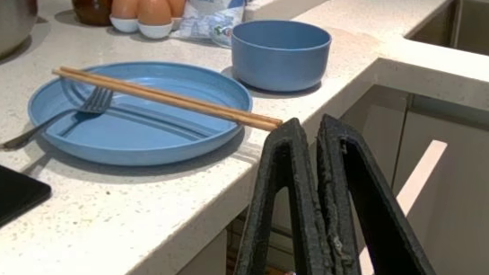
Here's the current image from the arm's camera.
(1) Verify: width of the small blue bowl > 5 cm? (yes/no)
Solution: Yes.
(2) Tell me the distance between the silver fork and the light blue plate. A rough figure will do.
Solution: 8 cm.
